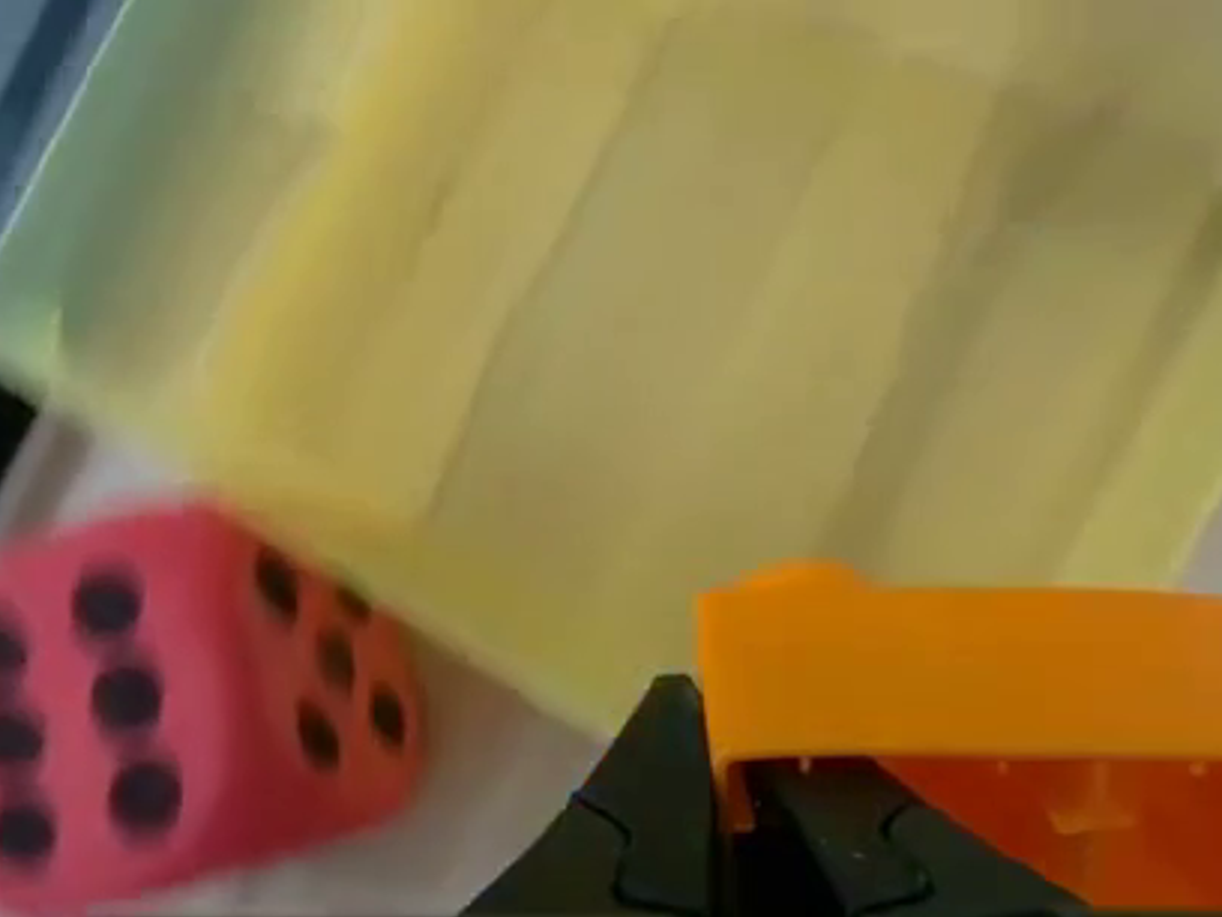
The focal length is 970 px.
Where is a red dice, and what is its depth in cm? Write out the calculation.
Pixel: (172, 702)
Edge pixels: (103, 522), (207, 869)
Size in pixels = sqrt((207 - 103)^2 + (869 - 522)^2) = 362 px
Physical size ≈ 7.3 cm
Depth = focal length * physical size / size in pixels = 970 * 7.3 / 362 = 19.6 cm
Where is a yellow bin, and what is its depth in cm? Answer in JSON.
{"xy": [609, 295], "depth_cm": 25.9}
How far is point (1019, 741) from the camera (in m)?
0.08
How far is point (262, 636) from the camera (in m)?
0.20
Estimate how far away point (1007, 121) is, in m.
0.24
